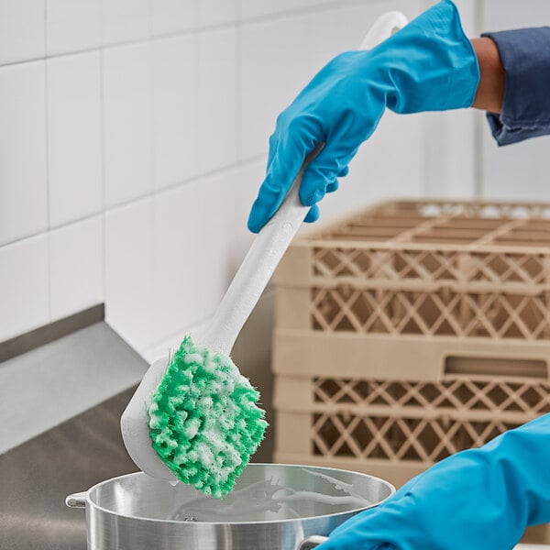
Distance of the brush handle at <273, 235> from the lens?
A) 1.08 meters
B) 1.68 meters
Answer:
B)
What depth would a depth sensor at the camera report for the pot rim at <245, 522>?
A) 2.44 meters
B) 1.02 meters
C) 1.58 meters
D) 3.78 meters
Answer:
C)
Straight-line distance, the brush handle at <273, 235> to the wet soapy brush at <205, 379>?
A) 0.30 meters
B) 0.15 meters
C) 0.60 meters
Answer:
B)
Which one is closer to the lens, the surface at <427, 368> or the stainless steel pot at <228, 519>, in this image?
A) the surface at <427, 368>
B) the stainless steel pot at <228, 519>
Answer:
B)
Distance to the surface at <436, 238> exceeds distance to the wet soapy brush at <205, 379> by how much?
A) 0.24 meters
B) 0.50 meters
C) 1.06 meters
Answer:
C)
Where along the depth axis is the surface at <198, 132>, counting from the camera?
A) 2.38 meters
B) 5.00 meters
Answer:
A)
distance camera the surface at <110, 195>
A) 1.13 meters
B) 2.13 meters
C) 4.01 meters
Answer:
B)
